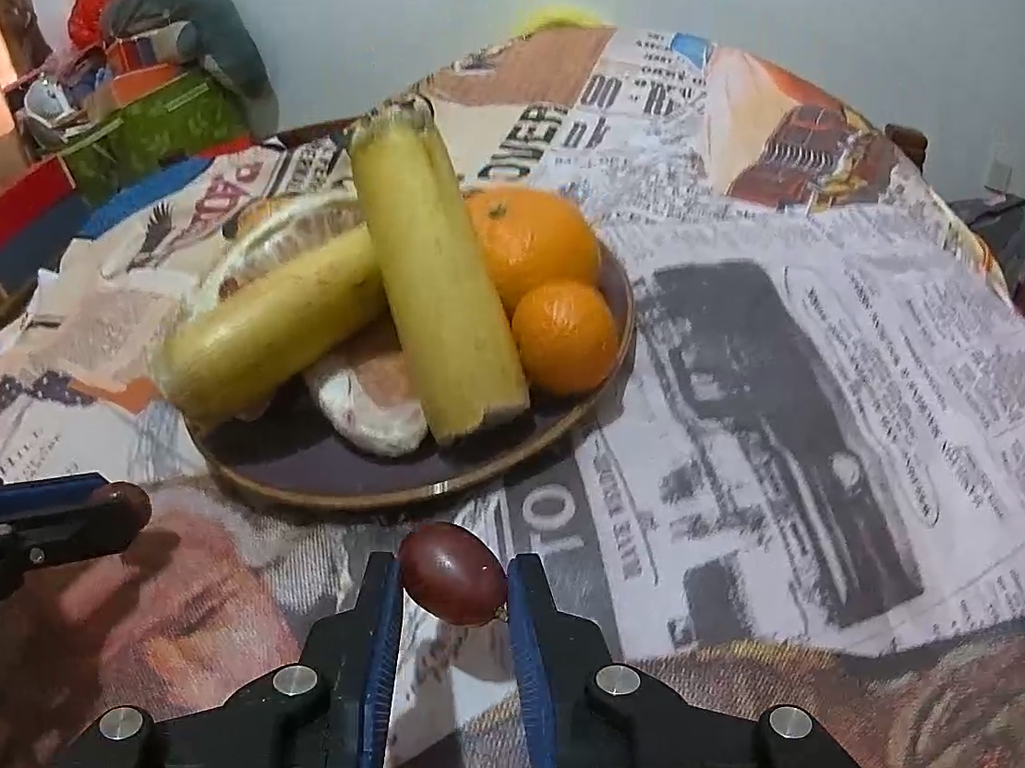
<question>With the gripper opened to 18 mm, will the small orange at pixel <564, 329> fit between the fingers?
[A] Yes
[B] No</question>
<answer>B</answer>
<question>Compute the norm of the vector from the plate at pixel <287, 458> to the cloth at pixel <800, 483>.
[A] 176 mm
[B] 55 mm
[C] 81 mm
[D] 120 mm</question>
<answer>A</answer>
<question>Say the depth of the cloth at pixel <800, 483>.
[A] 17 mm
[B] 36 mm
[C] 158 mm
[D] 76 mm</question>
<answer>C</answer>
